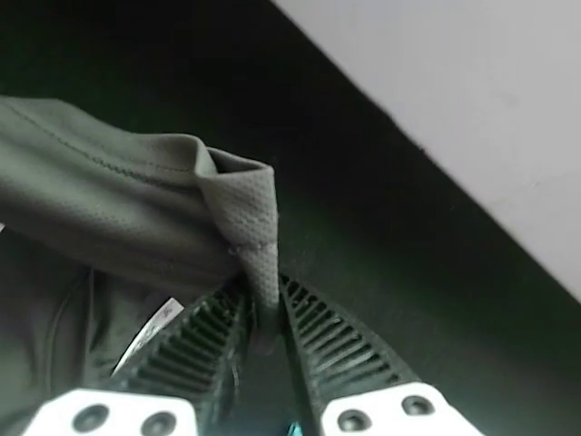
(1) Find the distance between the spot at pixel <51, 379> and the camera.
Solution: About 227 millimeters.
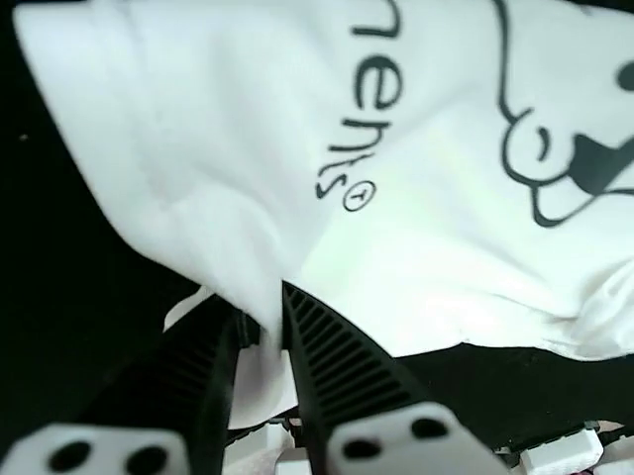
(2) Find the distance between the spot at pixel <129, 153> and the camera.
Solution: About 119 millimeters.
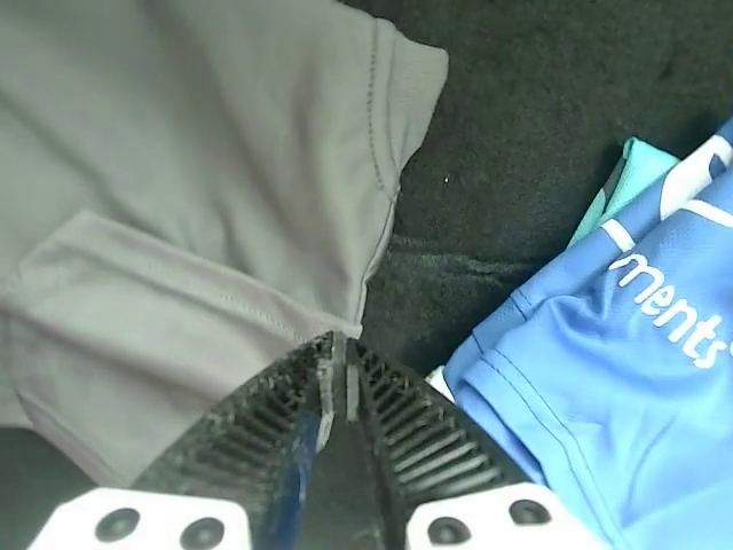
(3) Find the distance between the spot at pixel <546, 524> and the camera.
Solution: About 64 millimeters.
